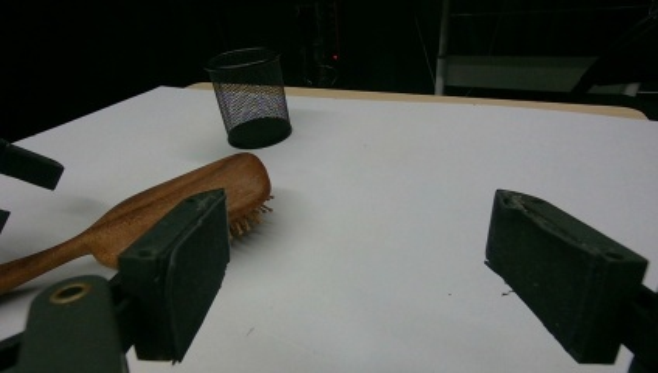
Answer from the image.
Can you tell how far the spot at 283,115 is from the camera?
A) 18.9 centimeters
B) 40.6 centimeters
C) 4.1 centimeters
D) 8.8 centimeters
B
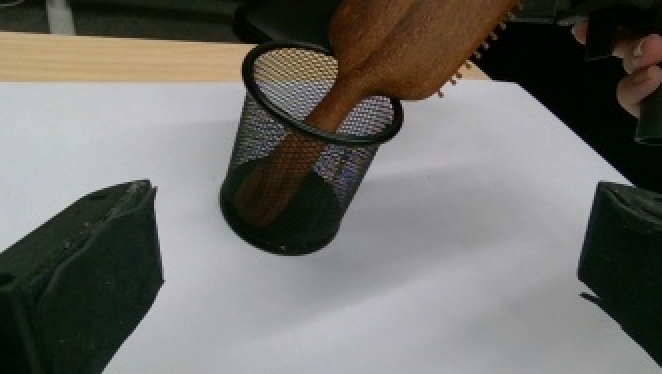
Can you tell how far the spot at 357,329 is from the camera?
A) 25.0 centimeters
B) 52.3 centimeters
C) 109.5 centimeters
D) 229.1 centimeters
A
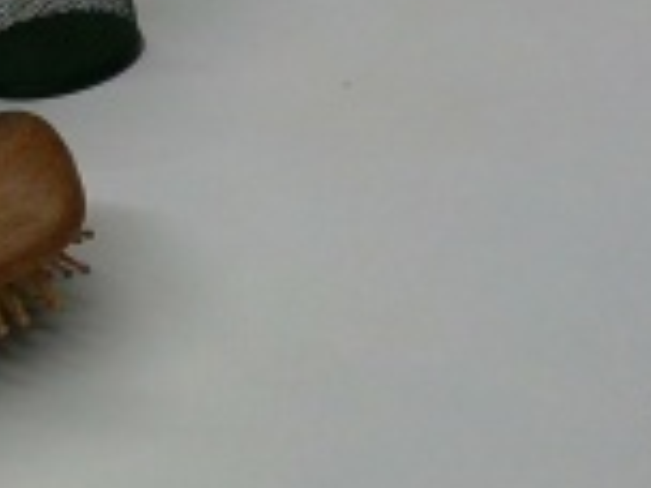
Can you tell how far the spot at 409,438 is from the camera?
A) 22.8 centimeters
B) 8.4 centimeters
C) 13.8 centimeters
A
